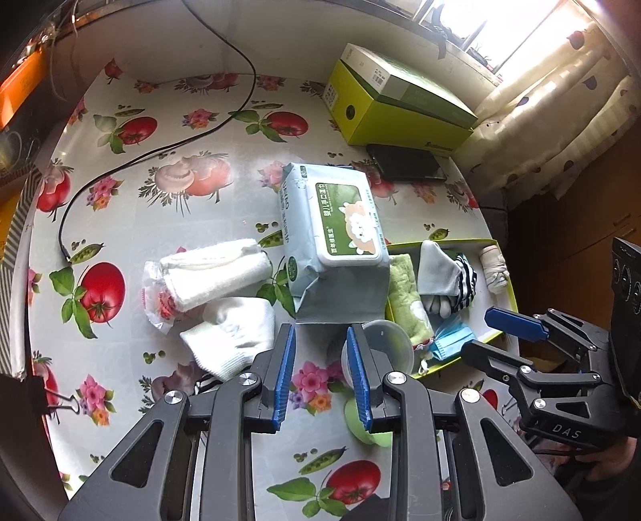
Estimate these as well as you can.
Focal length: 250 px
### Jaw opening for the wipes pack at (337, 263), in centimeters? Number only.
10

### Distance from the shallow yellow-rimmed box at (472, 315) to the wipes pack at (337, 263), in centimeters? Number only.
26

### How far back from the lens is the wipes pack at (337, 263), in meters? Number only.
0.21

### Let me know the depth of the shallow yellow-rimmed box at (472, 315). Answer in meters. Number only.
0.32

